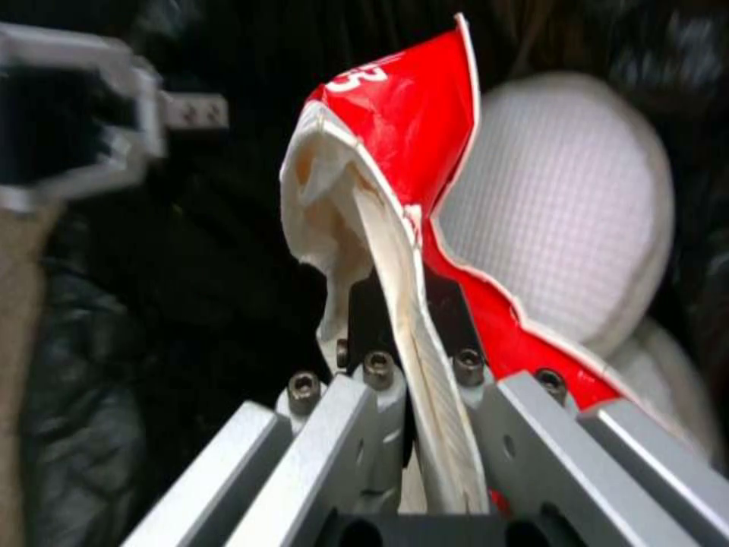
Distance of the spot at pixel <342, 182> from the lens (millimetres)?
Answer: Approx. 119 mm
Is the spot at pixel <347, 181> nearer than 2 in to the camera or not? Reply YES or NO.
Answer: NO
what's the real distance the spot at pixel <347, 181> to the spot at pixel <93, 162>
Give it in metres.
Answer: Approx. 0.093 m
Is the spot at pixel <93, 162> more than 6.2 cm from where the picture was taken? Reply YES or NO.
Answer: YES
